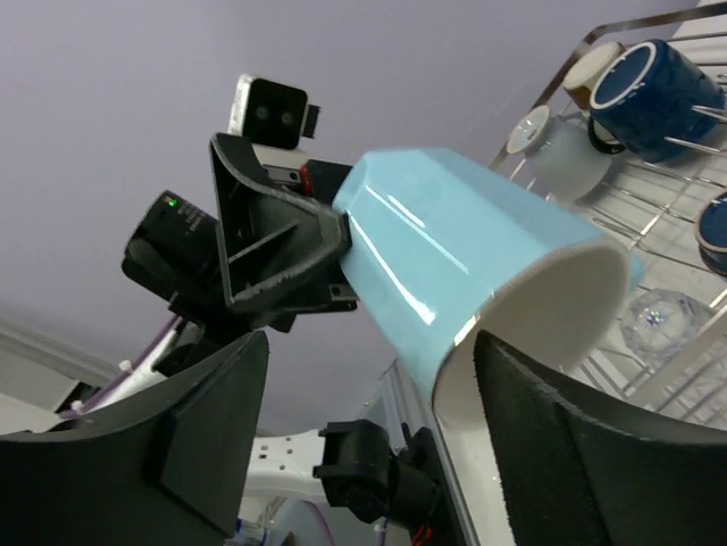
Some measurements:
A card covers exactly one half of the image, right or left. Which half must it be if the navy mug at <644, 97> is showing?
Answer:
left
Adding atmospheric haze in post, where far objects fade toward gray, which of the blue mug at <458, 253> or the navy mug at <644, 97> would fade more toward gray?
Answer:
the navy mug
To shift the view from the navy mug at <644, 97> toward the blue mug at <458, 253>, should the camera pan left or right?
Answer:
left
If someone looks at this photo as it is, which side, left or right, should they search for the rack at <648, 205>?
Answer:
right
